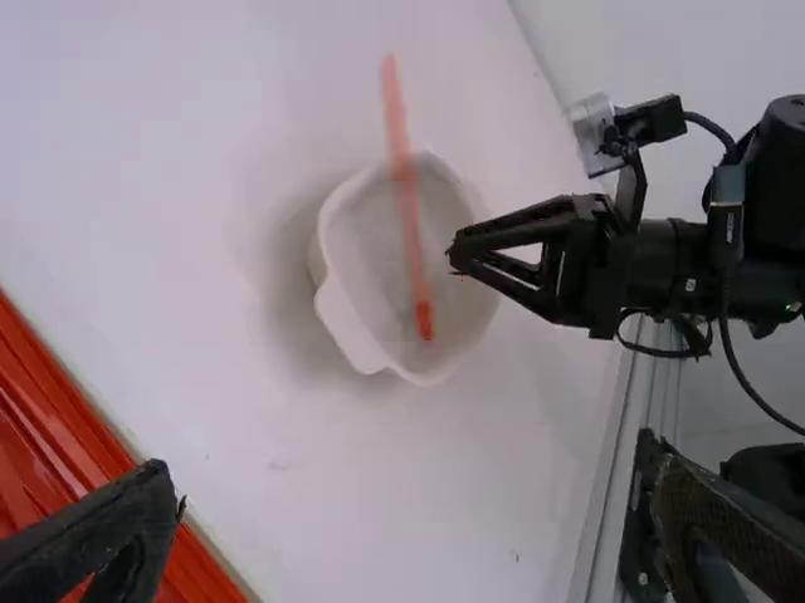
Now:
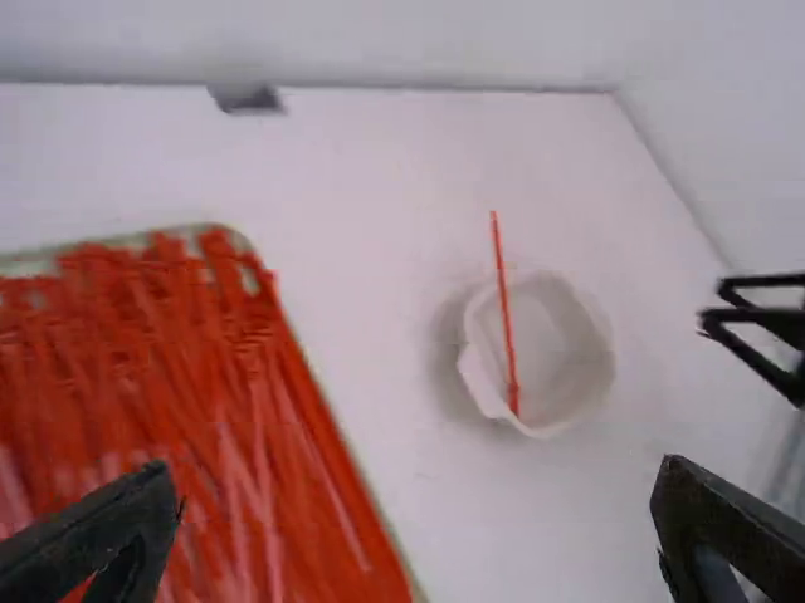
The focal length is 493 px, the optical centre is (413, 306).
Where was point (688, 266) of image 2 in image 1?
[558, 153]
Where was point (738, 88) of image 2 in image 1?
out of view
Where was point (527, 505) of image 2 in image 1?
[416, 463]
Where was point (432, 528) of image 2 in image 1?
[298, 534]
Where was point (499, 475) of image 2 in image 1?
[381, 435]
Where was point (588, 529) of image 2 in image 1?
[481, 470]
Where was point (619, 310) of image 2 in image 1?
[499, 206]
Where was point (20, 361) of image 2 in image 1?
out of view
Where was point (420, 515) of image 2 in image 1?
[280, 522]
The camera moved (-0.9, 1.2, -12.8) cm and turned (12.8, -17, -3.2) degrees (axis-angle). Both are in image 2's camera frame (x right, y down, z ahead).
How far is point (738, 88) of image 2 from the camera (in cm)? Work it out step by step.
In image 1: out of view, so can't triangulate
Depth by eye ~ 84.6 cm
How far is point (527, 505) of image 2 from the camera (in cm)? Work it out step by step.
In image 1: (416, 463)
Lens distortion: small
With the camera's turn undone = (416, 463) rotated by (-12.8, 17, 3.2) degrees = (562, 612)
Disparity in y = 612 - 505 = 107 px
Pixels from centre = 612 - 306 = 306 px
Depth = (focal length * move down - pixels from centre * move ahead) / disparity = (493 * 1.2 - 306 * (-12.8)) / 107 = (591.6 - (-3916.8)) / 107 = 4508.4 / 107 = 42.1 cm
